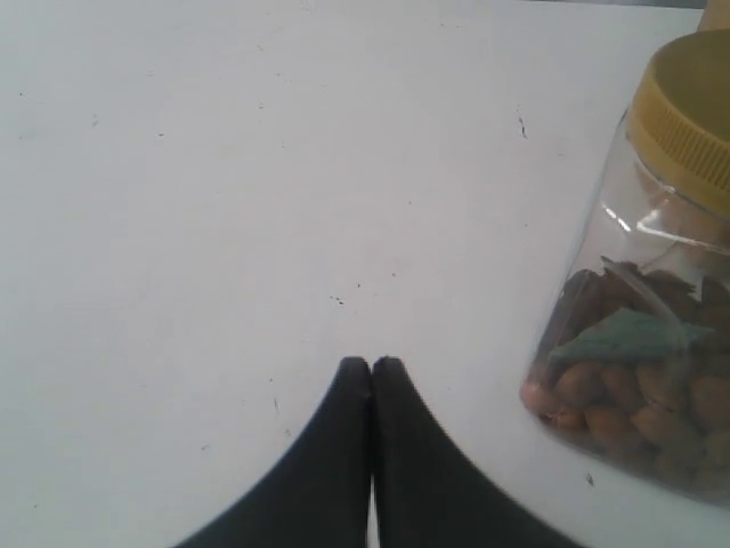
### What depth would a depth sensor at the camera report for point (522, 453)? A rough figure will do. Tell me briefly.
Estimated at 25 cm.

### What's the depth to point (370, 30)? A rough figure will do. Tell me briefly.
Looks like 57 cm.

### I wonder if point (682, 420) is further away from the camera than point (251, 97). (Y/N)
N

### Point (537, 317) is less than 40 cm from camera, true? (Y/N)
Y

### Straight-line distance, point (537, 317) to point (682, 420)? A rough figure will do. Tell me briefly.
Around 10 cm, point to point.

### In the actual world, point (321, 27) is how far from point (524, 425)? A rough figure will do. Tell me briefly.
About 45 cm.

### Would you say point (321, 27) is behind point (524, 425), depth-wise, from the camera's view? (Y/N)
Y

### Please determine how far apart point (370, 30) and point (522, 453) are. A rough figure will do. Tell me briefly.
roughly 45 cm

